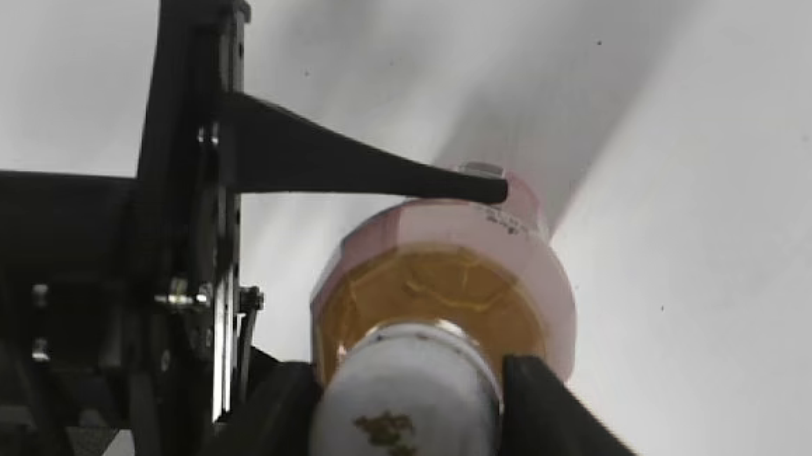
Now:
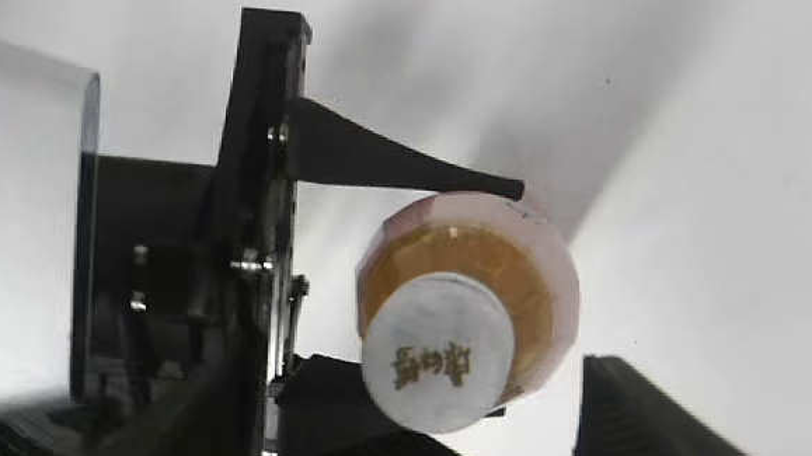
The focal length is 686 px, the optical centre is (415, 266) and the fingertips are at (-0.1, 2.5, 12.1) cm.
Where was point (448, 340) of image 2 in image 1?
[411, 443]
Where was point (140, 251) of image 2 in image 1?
[41, 292]
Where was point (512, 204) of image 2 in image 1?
[496, 214]
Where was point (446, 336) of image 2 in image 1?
[409, 437]
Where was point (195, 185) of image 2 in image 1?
[110, 204]
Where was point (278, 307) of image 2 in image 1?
[223, 333]
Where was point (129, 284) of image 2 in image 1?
[30, 328]
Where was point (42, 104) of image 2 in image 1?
out of view
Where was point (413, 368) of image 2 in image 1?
out of view
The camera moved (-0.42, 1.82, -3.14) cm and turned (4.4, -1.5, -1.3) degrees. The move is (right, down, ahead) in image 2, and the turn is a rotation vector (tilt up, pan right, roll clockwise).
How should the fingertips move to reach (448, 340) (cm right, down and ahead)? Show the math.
In image 1: (411, 443)
Lens distortion: small
Corrected for the turn = (411, 443) rotated by (-4.4, 1.5, 1.3) degrees = (424, 501)
Disparity in y = 501 - 340 = 161 px
Pixels from centre = 501 - 266 = 235 px
Depth = (focal length * move down - pixels from centre * move ahead) / disparity = (686 * 1.82 - 235 * (-3.14)) / 161 = (1248.52 - (-737.9)) / 161 = 1986.42 / 161 = 12.3 cm
Right of the camera = (x - centre x) * depth / focal length = (448 - 415) * 12.3 / 686 = 0.6 cm
Down from the camera = (y - centre y) * depth / focal length = (340 - 266) * 12.3 / 686 = 1.3 cm
From the fingertips = (right, down, depth) - fingertips = (0.6, 1.3, 12.3) - (-0.1, 2.5, 12.1) = (0.7, -1.2, 0.2) cm
Between the fingers? maybe
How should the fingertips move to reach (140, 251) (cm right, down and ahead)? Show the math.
In image 1: (41, 292)
Lens distortion: small
Corrected for the turn = (41, 292) rotated by (-4.4, 1.5, 1.3) degrees = (61, 336)
Disparity in y = 336 - 251 = 85 px
Pixels from centre = 336 - 266 = 70 px
Depth = (focal length * move down - pixels from centre * move ahead) / disparity = (686 * 1.82 - 70 * (-3.14)) / 85 = (1248.52 - (-219.8)) / 85 = 1468.32 / 85 = 17.3 cm
Right of the camera = (x - centre x) * depth / focal length = (140 - 415) * 17.3 / 686 = -6.9 cm
Down from the camera = (y - centre y) * depth / focal length = (251 - 266) * 17.3 / 686 = -0.4 cm
From the fingertips = (right, down, depth) - fingertips = (-6.9, -0.4, 17.3) - (-0.1, 2.5, 12.1) = (-6.8, -2.9, 5.2) cm
Between the fingers? no
